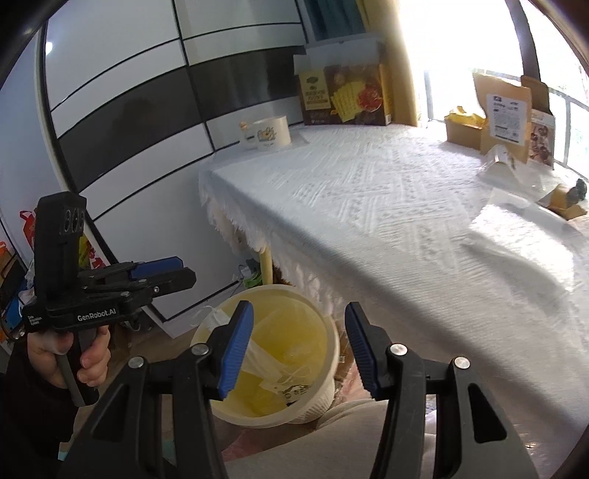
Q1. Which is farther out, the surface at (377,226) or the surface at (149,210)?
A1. Of the surface at (377,226) and the surface at (149,210), the more distant from the viewpoint is the surface at (149,210).

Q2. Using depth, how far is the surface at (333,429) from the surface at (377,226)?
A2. A straight line from the surface at (333,429) to the surface at (377,226) would be 0.262 metres long.

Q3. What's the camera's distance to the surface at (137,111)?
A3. Relative to the camera, the surface at (137,111) sits at a depth of 0.518 metres.

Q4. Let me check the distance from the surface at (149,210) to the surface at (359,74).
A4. Straight-line distance, the surface at (149,210) to the surface at (359,74): 0.867 metres.

